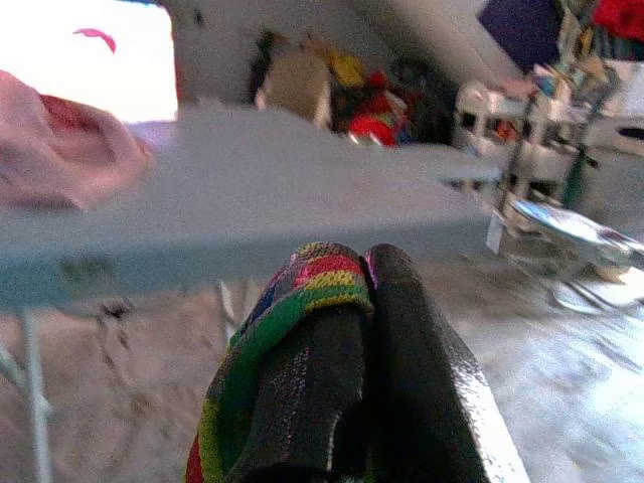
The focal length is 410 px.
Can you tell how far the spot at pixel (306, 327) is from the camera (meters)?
0.06 meters
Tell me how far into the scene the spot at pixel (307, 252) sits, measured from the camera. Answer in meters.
0.08 meters
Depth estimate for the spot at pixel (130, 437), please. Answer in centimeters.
92 centimeters
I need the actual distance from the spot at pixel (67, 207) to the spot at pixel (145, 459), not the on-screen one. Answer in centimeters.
79 centimeters
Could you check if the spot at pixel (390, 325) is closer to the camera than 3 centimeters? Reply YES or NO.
NO
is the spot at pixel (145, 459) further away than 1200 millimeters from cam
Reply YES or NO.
NO
